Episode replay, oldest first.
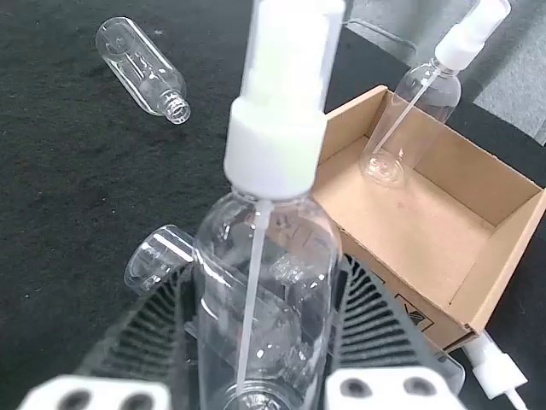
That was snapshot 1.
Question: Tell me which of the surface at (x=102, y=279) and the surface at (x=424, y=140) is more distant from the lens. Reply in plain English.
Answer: That would be the surface at (x=424, y=140).

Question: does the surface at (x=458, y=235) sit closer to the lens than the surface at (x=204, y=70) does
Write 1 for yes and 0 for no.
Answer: 1

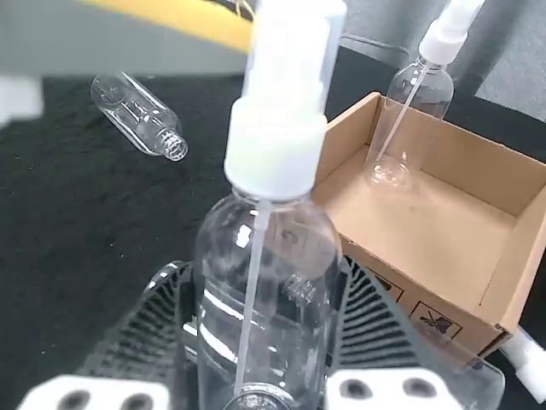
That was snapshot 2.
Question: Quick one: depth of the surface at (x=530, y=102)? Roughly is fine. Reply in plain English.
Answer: It's 52 cm away.

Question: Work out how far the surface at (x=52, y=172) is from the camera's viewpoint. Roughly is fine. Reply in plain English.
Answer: Estimated at 29 cm.

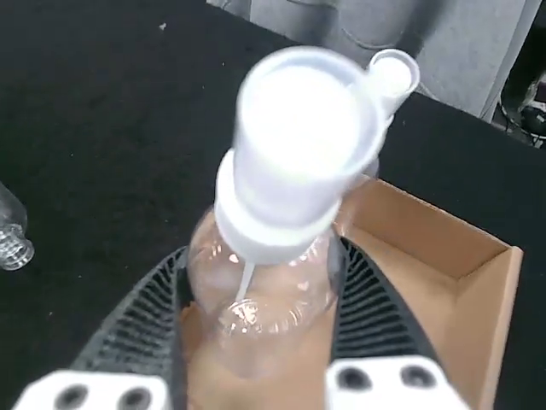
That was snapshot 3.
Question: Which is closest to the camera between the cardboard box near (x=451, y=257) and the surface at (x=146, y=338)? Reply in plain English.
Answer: the surface at (x=146, y=338)

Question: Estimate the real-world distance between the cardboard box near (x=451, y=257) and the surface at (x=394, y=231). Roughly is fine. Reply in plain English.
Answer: I'd say 4 cm.

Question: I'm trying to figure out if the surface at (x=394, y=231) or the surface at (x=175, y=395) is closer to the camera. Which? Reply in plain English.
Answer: The surface at (x=175, y=395) is the nearer one.

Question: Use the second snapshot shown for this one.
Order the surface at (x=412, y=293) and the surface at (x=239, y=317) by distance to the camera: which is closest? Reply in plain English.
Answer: The surface at (x=239, y=317) is nearer the lens.

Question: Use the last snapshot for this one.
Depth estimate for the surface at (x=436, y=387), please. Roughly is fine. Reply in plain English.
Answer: 8 cm from the camera.

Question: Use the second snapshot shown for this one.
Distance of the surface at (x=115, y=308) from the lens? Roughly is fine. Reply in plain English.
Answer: It's about 22 cm away.

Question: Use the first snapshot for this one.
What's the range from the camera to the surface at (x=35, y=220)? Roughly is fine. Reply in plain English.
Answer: Somewhere near 23 cm.

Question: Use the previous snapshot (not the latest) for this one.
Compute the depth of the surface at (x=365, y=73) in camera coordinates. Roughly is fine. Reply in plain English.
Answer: Its depth is about 42 cm.

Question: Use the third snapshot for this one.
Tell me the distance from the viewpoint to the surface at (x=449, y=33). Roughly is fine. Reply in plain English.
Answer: It's about 47 cm away.

